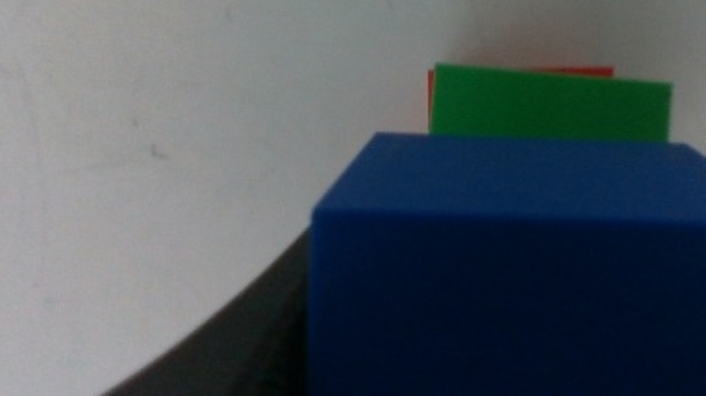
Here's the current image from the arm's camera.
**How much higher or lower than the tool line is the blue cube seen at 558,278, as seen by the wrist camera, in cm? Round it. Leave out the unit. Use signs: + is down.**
-2

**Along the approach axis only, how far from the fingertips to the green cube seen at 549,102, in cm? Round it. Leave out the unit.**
6

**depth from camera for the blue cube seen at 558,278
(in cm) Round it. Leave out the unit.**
9

